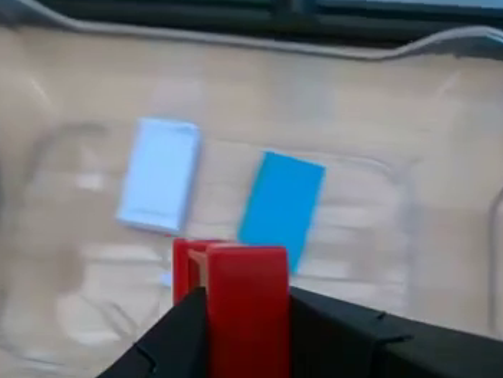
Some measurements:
Query: Need depth of the red clip located at column 247, row 322 from the camera. Report lengths in inches. A rough figure will do. Write numbers in words.
Result: Four inches.
Query: Measured side to side, is the white block located at column 160, row 173 larger than 2 inches? Answer yes or no.
Result: No.
Query: i need the depth for the blue block located at column 280, row 209
Report lengths in inches. A rough figure will do. Write numbers in words.
Result: Ten inches.
